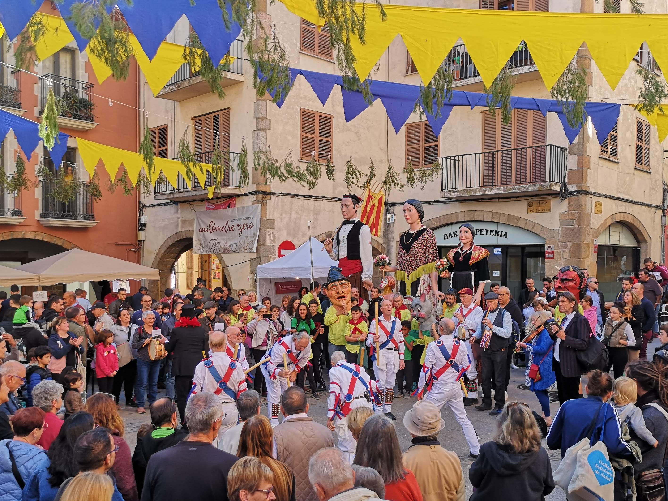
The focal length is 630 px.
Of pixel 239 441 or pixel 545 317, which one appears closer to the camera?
pixel 239 441

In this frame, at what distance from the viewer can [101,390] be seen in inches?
372

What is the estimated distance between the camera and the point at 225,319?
984cm

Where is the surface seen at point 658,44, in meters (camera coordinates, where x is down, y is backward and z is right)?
(-1.95, -6.08, 3.08)

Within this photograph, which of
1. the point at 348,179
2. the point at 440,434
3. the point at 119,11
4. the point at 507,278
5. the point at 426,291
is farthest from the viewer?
the point at 507,278

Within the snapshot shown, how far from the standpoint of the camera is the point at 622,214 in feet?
62.8

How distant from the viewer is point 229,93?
767 inches

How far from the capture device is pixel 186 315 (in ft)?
30.5

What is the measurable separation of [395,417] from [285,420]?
482cm

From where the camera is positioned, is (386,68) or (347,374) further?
(386,68)

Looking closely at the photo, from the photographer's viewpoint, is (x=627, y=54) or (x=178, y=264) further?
(x=178, y=264)

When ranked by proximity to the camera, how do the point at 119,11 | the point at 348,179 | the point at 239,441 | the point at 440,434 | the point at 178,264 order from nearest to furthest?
the point at 239,441, the point at 119,11, the point at 440,434, the point at 348,179, the point at 178,264

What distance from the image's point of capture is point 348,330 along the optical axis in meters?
8.58

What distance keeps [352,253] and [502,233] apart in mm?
11634

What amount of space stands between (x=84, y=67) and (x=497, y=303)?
56.9 feet

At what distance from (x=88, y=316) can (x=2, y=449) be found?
25.3ft

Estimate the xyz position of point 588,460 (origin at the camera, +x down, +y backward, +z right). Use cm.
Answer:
(123, -369, 150)

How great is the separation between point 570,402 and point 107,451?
2998mm

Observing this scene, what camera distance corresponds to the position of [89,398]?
13.8 ft

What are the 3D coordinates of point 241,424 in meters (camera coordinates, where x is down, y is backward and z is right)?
(1.19, -4.25, -0.63)

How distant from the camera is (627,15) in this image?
237 inches

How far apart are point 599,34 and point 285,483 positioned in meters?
5.20

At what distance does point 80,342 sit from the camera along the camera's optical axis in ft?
28.1
